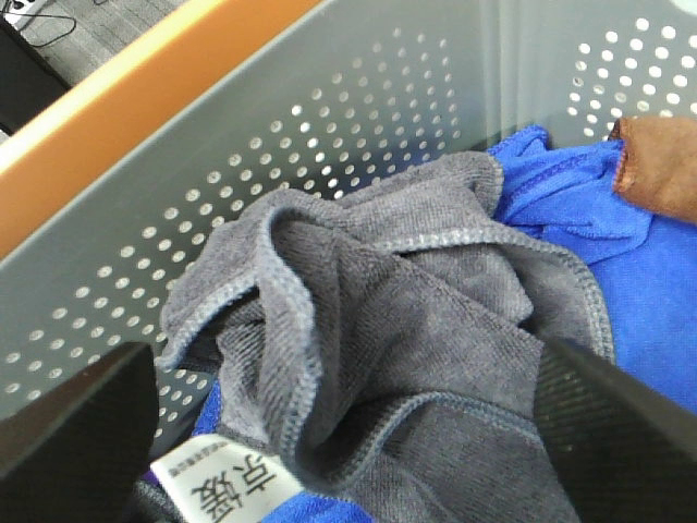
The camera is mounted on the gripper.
### Which thirds line could the orange strip reach without crossing the centre of the frame: left or right?
left

### If the gripper moved right, as seen from its wrist camera, would that carry it toward the orange strip?
no

